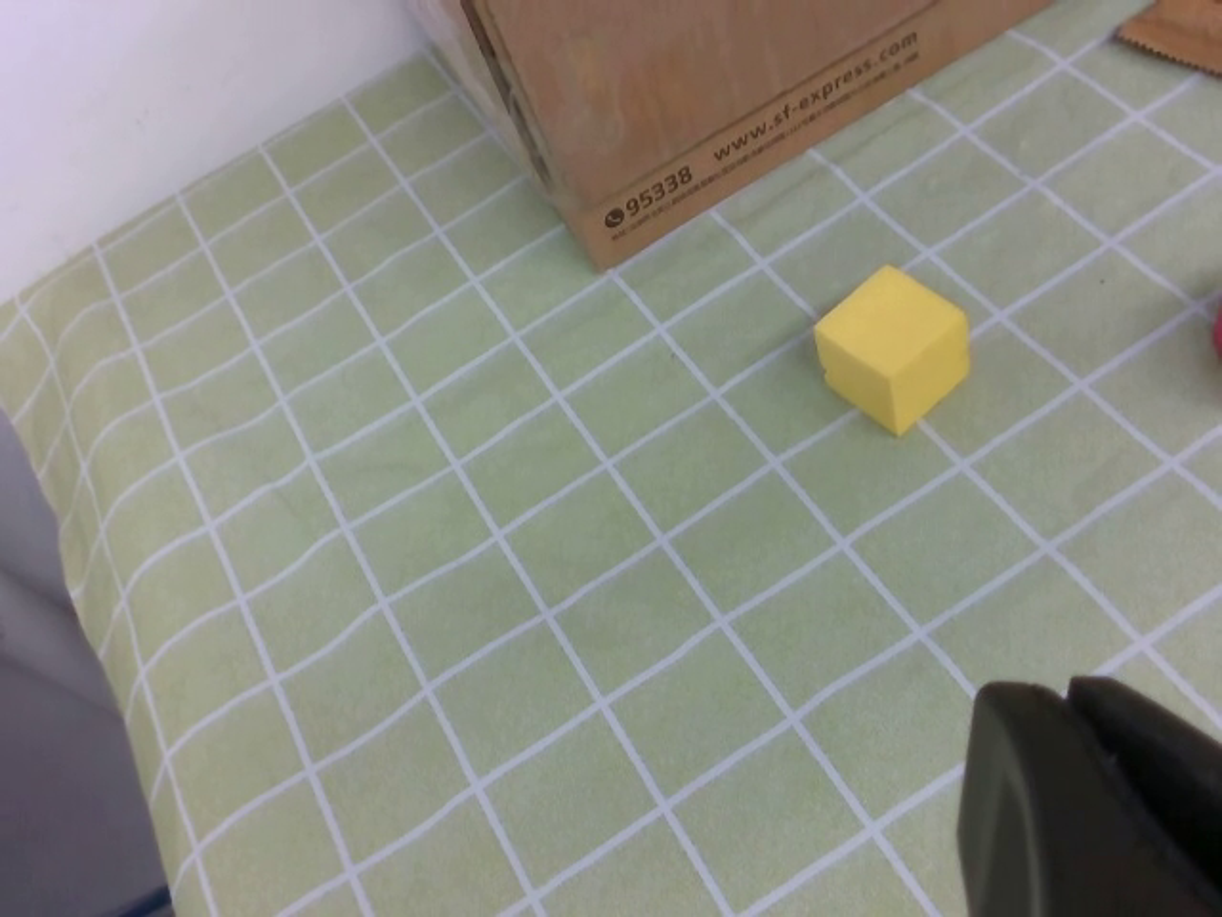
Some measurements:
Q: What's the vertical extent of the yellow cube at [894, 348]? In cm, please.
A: Approximately 3.7 centimeters.
